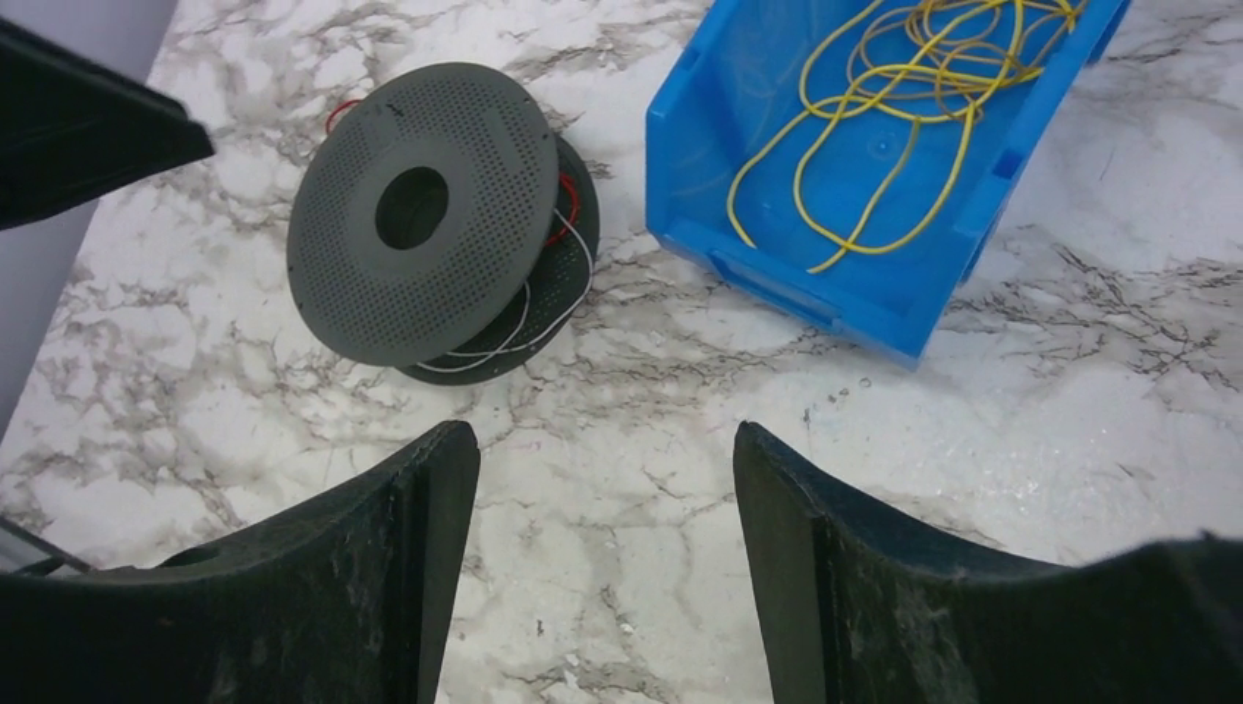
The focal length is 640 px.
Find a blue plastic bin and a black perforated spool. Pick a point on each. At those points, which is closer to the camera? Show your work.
Blue plastic bin: at (727, 99), depth ≈ 32.1 cm
Black perforated spool: at (441, 147), depth ≈ 39.0 cm
Comparison: 32.1 < 39.0
Closer to the camera: blue plastic bin
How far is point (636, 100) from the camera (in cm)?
42.7
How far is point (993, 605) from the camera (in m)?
0.045
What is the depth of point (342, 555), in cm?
8.1
